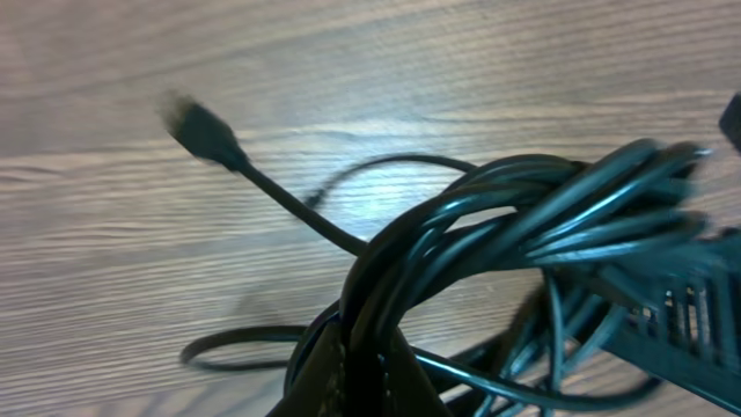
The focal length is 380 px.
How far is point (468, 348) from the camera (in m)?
0.262
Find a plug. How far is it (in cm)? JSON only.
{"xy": [199, 131], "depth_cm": 25.7}
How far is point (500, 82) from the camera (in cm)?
29.2
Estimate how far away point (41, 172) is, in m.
0.241
